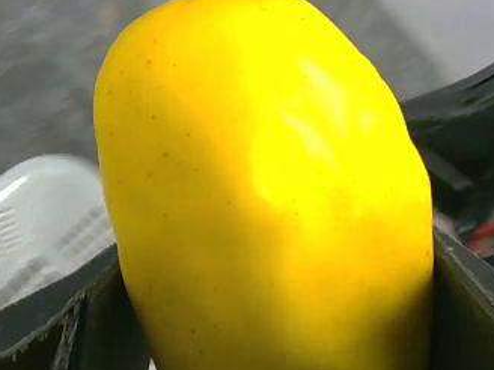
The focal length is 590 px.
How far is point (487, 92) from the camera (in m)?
0.253
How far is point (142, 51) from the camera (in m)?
0.092
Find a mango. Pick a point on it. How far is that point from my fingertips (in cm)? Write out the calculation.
Where the fingertips would meet: at (287, 238), depth ≈ 14.9 cm
Mango: at (264, 230), depth ≈ 9.1 cm
Ahead = object depth - fingertip depth = 9.1 - 14.9 = -5.8 cm
Right of the fingertips ≈ -0.3 cm
Down from the fingertips ≈ -0.8 cm
Straight-line distance = sqrt(ahead^2 + right^2 + down^2) = sqrt((-5.8)^2 + (-0.3)^2 + (-0.8)^2) = 5.9 cm
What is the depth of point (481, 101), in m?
0.252
